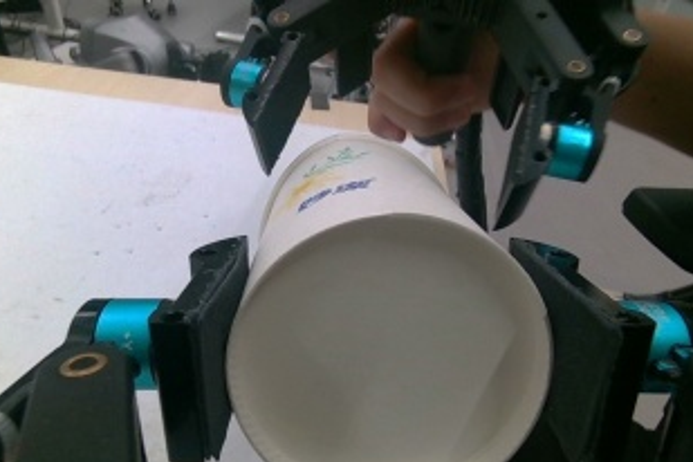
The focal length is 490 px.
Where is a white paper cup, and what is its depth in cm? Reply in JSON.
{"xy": [391, 344], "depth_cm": 8.1}
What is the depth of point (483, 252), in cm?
7.8
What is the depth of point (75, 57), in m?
1.969
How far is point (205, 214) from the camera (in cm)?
34.4
